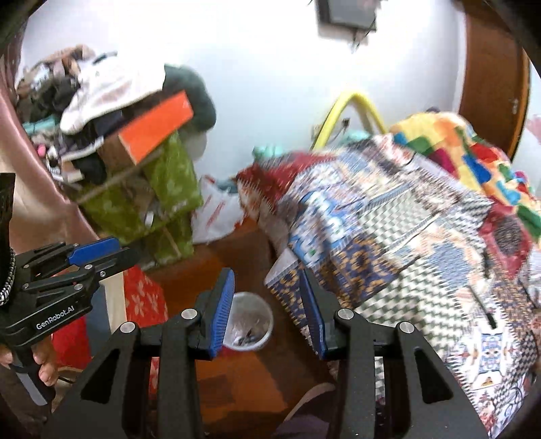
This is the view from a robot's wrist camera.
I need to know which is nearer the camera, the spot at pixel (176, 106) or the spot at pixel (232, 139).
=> Looks like the spot at pixel (176, 106).
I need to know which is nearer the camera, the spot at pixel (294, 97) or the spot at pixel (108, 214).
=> Looks like the spot at pixel (108, 214).
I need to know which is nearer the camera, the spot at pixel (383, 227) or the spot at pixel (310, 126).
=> Looks like the spot at pixel (383, 227).
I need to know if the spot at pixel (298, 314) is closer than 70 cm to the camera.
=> Yes.
